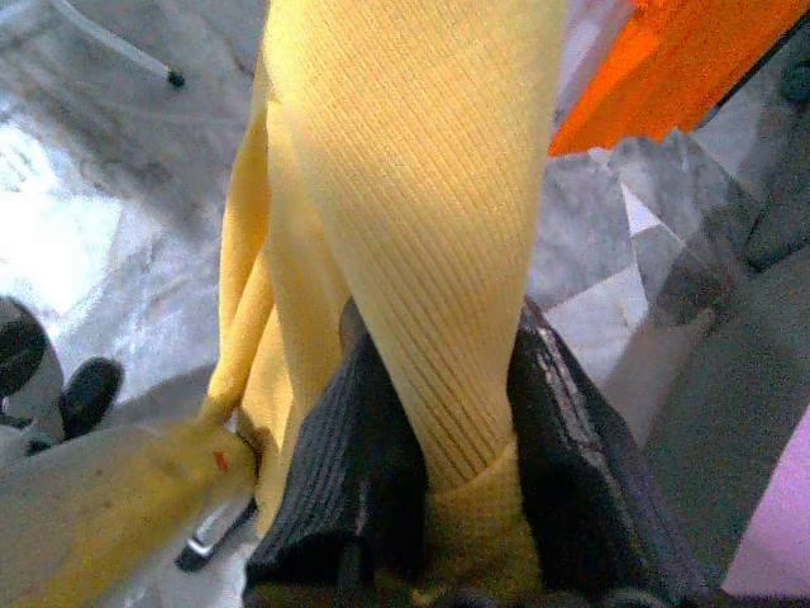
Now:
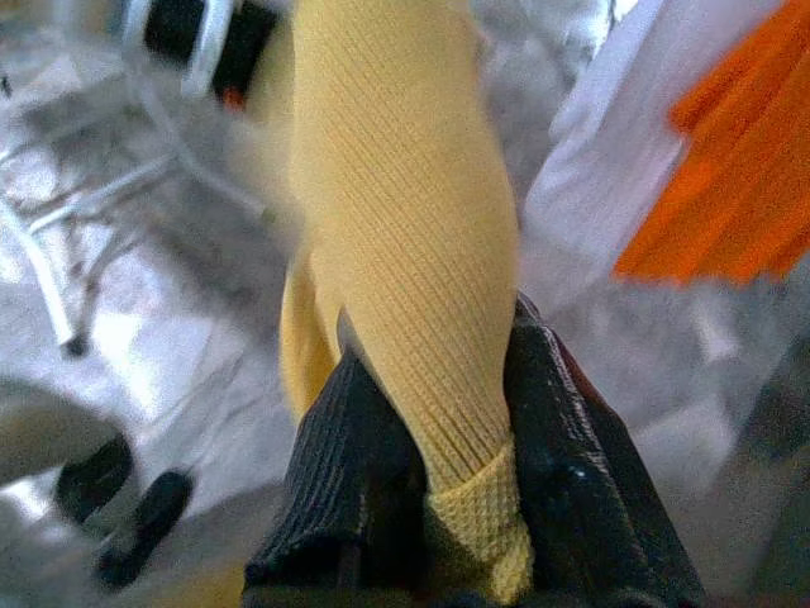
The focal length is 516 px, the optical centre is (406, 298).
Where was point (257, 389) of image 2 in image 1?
[181, 273]
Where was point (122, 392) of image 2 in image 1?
[23, 280]
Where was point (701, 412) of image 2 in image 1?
[620, 284]
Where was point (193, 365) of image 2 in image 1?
[104, 249]
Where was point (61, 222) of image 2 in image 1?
out of view
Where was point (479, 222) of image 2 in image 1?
moved
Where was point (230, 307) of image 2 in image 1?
[141, 186]
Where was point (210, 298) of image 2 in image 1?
[116, 177]
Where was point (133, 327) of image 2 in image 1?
[27, 208]
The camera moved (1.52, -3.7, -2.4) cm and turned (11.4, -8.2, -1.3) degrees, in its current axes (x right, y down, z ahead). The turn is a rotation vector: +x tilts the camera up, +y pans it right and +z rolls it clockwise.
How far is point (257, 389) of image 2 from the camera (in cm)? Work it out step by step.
Same point in image 1: (181, 273)
Lens distortion: small
Corrected for the turn = (181, 273) rotated by (-11.4, 8.2, 1.3) degrees = (262, 371)
Parallax in y = 371 - 389 = -18 px
Pixels from centre = 371 - 298 = 73 px
Depth = (focal length * move down - pixels from centre * move ahead) / parallax = (516 * (-3.7) - 73 * (-2.4)) / (-18) = (-1909.2 - (-175.2)) / (-18) = -1734 / (-18) = 96.3 cm
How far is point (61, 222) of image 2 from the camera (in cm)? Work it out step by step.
Same point in image 1: out of view, so can't triangulate
Depth by eye ~ 112.3 cm
